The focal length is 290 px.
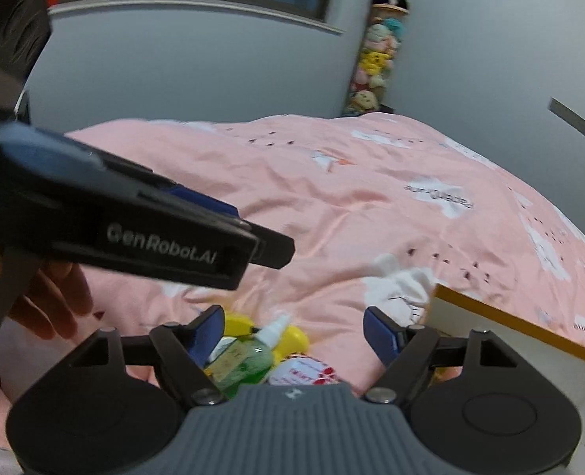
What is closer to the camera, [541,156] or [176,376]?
[176,376]

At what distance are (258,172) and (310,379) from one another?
1.023ft

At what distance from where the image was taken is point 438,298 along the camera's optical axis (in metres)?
0.303

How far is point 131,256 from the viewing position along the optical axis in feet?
0.240

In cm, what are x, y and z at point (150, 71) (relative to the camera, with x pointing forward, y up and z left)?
(103.0, 72.1, 61.5)

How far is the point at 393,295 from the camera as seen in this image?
388mm

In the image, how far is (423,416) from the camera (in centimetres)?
4.7

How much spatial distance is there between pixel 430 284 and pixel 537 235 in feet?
1.765

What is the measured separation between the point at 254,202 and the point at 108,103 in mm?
1070

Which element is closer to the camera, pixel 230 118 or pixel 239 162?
pixel 239 162

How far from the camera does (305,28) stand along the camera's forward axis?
1441 mm

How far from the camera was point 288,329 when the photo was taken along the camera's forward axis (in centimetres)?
29.7

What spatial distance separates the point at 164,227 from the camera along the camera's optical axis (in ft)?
0.258

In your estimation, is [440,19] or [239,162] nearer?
[239,162]

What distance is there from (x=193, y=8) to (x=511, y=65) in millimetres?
1920

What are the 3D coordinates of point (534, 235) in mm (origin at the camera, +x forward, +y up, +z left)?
(616, 9, -669)

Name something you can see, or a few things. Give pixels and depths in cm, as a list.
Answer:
- orange box (525, 326): 24.8 cm
- green bottle (241, 360): 24.9 cm

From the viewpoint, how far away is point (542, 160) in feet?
4.600
